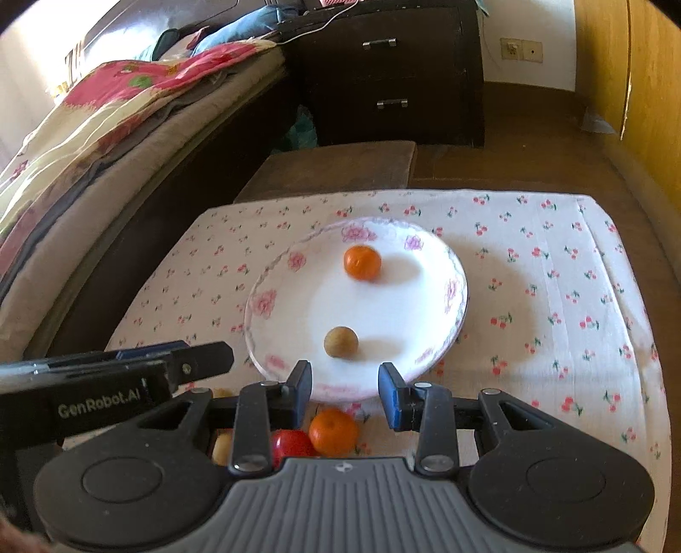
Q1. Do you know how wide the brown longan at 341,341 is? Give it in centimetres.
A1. 2.6 cm

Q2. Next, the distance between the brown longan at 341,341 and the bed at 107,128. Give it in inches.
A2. Straight line: 19.2 in.

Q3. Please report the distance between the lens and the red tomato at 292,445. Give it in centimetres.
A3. I'd estimate 19.6 cm.

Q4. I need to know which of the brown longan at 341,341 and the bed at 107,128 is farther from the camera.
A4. The bed, I'd say.

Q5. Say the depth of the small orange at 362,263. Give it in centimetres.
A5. It's roughly 27.5 cm from the lens.

